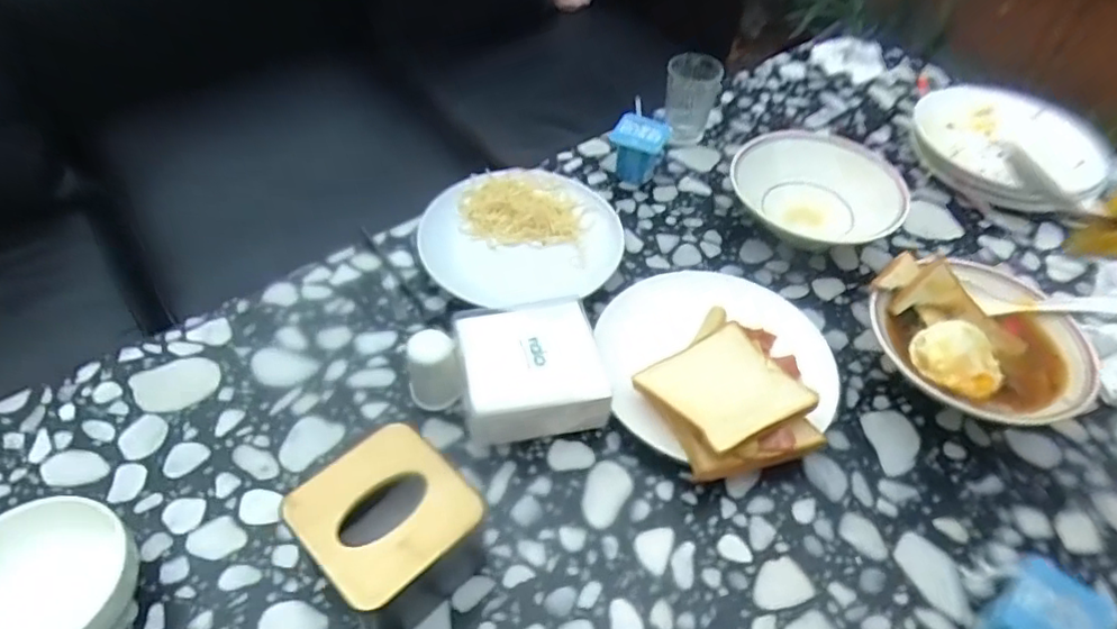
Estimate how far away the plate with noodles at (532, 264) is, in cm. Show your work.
Edges: (416, 250), (621, 224)
Actual size ≈ 23.0 cm
Apparent size = √((621 − 416)² + (250 − 224)²) = 207 px
Focal length ≈ 690 px
Distance from the camera = focal length × actual size ÷ apparent size = 690 × 23.0 ÷ 207 = 76.7 cm
